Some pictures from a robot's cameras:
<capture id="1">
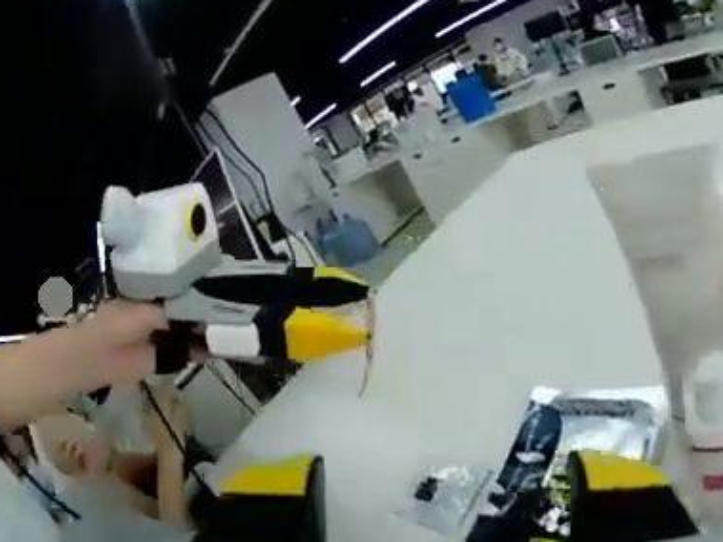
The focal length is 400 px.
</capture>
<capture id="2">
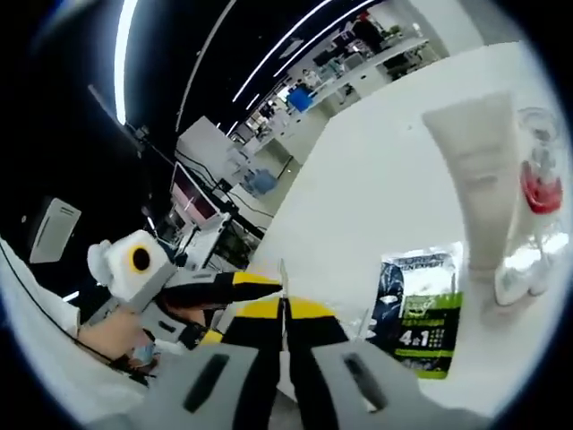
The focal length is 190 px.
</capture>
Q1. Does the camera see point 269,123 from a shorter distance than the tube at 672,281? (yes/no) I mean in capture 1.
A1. No.

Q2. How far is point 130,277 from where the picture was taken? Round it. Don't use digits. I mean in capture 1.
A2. Twenty-four centimetres.

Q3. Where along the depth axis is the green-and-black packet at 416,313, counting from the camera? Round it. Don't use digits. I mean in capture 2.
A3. Fifteen centimetres.

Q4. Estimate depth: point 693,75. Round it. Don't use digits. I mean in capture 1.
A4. One hundred ninety-four centimetres.

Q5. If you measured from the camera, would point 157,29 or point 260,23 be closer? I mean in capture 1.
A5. Point 157,29.

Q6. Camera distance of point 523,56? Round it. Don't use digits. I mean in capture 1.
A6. Four hundred twenty-one centimetres.

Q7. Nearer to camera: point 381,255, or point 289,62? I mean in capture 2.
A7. Point 381,255.

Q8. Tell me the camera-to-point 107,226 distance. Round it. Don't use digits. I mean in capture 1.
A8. Twenty-three centimetres.

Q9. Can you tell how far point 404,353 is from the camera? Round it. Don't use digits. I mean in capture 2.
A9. Thirteen centimetres.

